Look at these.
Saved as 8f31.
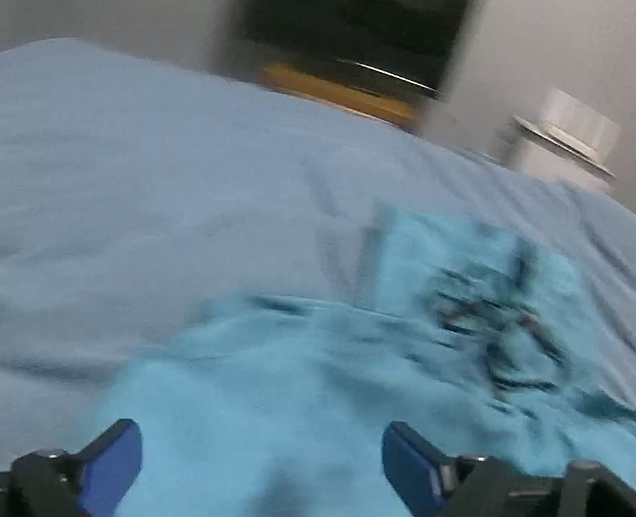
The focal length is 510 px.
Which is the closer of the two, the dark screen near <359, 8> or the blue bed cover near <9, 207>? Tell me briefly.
The blue bed cover.

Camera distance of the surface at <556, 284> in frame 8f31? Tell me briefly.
Close to 62.5 cm.

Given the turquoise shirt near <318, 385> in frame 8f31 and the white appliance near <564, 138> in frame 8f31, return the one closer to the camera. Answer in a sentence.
The turquoise shirt is closer to the camera.

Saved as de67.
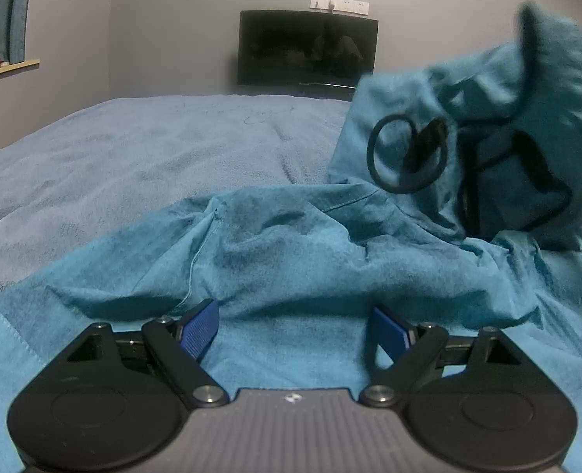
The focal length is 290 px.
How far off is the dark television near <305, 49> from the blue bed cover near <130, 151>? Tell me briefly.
Roughly 149.5 cm in a straight line.

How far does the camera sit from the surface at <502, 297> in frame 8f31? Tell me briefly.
57.4 cm from the camera.

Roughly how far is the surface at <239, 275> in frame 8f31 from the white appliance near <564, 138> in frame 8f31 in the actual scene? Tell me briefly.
About 188.1 cm.

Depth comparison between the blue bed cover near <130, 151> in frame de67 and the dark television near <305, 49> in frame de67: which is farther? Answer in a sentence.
I'd go with the dark television.

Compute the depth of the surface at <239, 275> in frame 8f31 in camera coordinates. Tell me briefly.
Roughly 48.5 cm.

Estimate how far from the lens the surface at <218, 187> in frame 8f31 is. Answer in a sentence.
The depth is 61.8 cm.

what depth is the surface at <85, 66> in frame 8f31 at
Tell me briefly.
87.1 cm from the camera.

